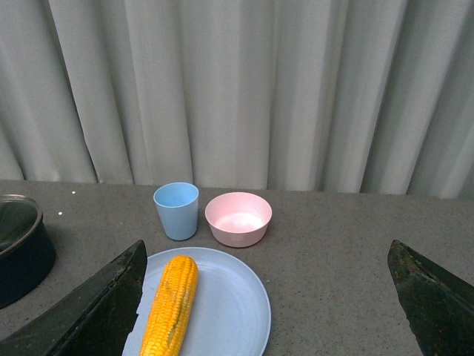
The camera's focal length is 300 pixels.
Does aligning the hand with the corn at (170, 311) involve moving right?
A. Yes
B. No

B

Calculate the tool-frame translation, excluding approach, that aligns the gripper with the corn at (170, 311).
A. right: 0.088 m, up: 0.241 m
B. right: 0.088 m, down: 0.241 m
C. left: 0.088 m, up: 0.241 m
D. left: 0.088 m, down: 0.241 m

D

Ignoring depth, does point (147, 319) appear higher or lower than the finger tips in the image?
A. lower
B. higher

A

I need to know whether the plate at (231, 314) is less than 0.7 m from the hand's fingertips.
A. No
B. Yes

B

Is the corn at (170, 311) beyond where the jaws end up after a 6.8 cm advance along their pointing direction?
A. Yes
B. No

A

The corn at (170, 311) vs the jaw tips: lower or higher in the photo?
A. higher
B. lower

B

